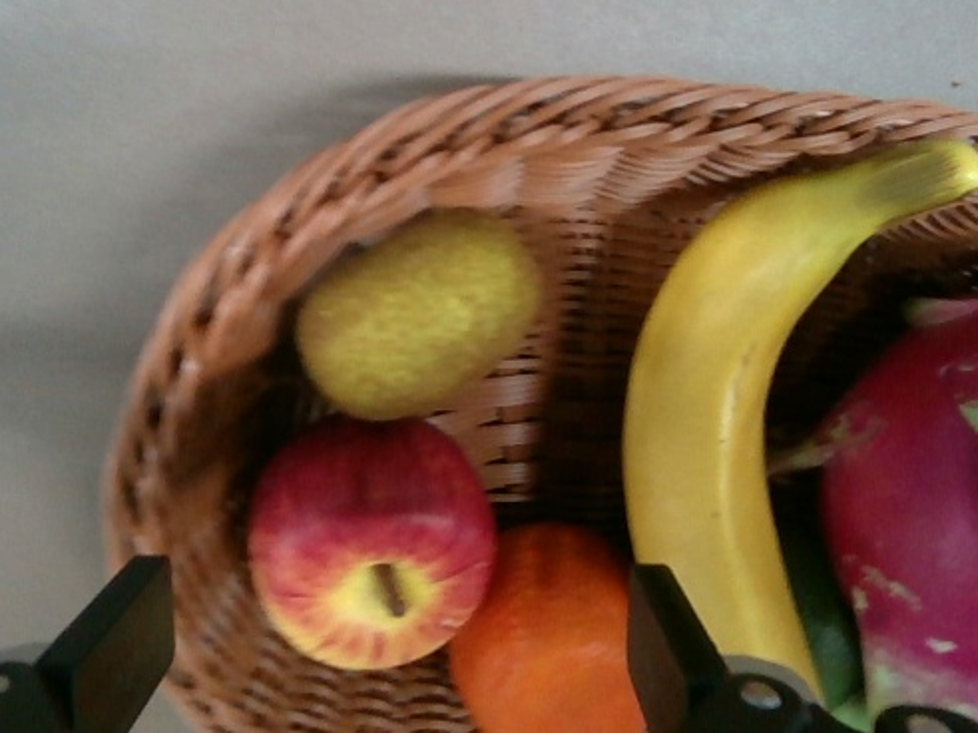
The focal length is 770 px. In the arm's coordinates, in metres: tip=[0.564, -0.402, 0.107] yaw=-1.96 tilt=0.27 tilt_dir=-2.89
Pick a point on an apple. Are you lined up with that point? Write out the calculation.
Apple: pixel (371, 514)
Where the gripper would land: (386, 514)
Offset right in the picture ≈ -0.004 m
Offset up in the picture ≈ 0.000 m
Picture right, in the arm's axes = (cos(yaw), sin(yaw)) = (cos(-1.96), sin(-1.96)) = (-0.379, -0.925)
Picture up, in the arm's axes = (-sin(yaw), cos(yaw)) = (0.925, -0.379)
Move = offset right * picture right + offset up * picture up = -0.004 * (-0.379, -0.925) + 0.000 * (0.925, -0.379) = (0.002, 0.004) m
New position = tip + move = (0.564, -0.402) + (0.002, 0.004) = (0.566, -0.398) m
Distance to move = sqrt(0.002^2 + 0.004^2) = 0.004 m
Lined up (within 0.02 m)? 0.004 < 0.02, so yes
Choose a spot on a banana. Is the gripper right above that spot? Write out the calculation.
Banana: pixel (733, 295)
Where the gripper would land: (386, 514)
Offset right in the picture ≈ 0.097 m
Offset up in the picture ≈ 0.050 m
Picture right, in the arm's axes = (cos(yaw), sin(yaw)) = (cos(-1.96), sin(-1.96)) = (-0.379, -0.925)
Picture up, in the arm's axes = (-sin(yaw), cos(yaw)) = (0.925, -0.379)
Move = offset right * picture right + offset up * picture up = 0.097 * (-0.379, -0.925) + 0.050 * (0.925, -0.379) = (0.009, -0.109) m
New position = tip + move = (0.564, -0.402) + (0.009, -0.109) = (0.573, -0.511) m
Distance to move = sqrt(0.009^2 + (-0.109)^2) = 0.109 m
Lined up (within 0.02 m)? 0.109 >= 0.02, so no
